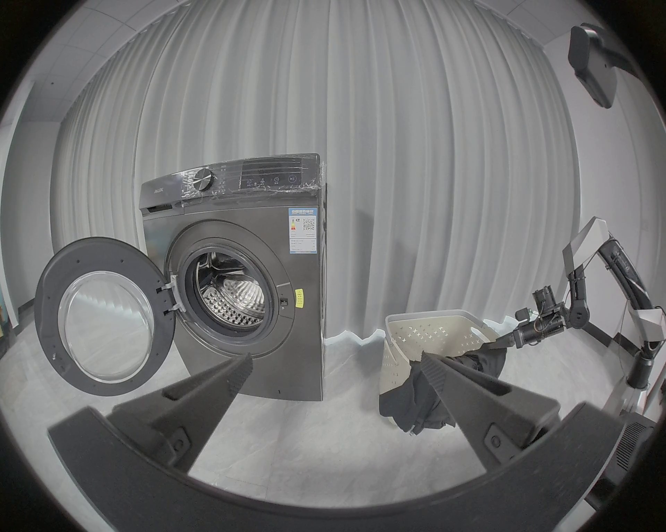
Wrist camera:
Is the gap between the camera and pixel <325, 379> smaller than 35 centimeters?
no
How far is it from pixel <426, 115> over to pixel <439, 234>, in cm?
I'd say 61.3 centimeters.
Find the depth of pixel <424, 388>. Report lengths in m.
Roughly 0.384 meters from the viewpoint.
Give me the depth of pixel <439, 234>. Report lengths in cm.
It's about 86.0 centimeters away.
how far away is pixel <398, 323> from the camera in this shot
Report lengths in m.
Its depth is about 0.638 meters.
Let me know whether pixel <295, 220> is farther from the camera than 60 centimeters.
no
